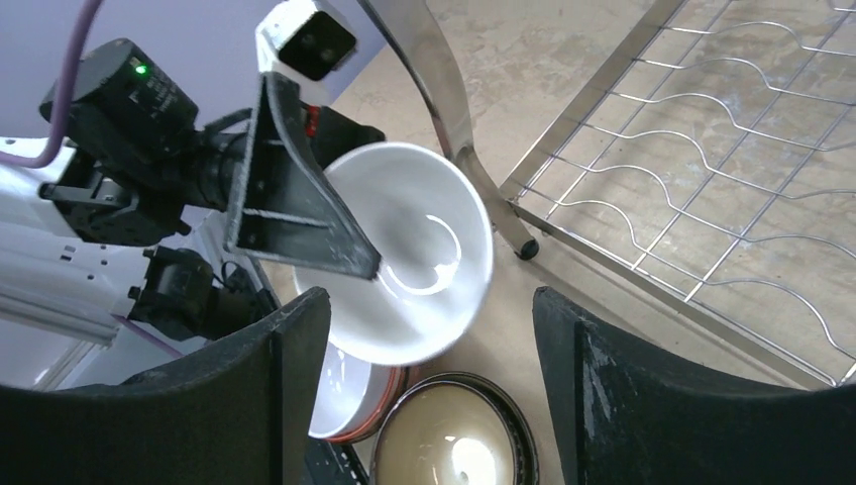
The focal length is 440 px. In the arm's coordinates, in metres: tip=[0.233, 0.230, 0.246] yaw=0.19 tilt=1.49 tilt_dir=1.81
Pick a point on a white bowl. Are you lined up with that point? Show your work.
White bowl: pixel (405, 313)
Going straight down, the gripper lands at: (605, 422)
Gap right in the image: about -0.059 m
Gap up in the image: about 0.034 m
Image right, in the arm's axes = (cos(yaw), sin(yaw)) = (cos(0.19), sin(0.19)) = (0.982, 0.189)
Image up, in the arm's axes = (-sin(yaw), cos(yaw)) = (-0.189, 0.982)
Move = gap right * image right + gap up * image up = -0.059 * (0.982, 0.189) + 0.034 * (-0.189, 0.982) = (-0.064, 0.022) m
Target = tip + move = (0.233, 0.230) + (-0.064, 0.022) = (0.169, 0.252) m
Distance to move = sqrt((-0.064)^2 + 0.022^2) = 0.068 m
Lined up (within 0.02 m)? 0.068 >= 0.02, so no
